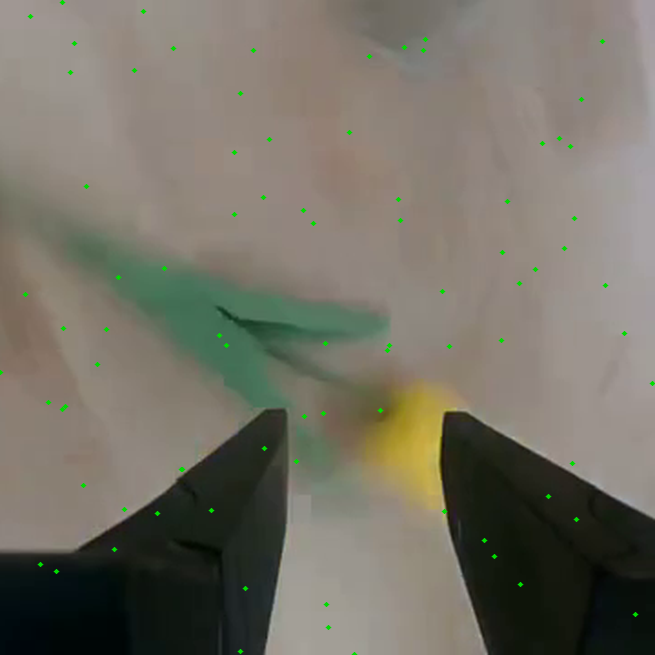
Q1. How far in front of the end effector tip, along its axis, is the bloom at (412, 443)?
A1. Estimated 10.4 cm.

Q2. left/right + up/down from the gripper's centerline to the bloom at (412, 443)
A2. 2.8 cm right and 6.5 cm down, roughly.

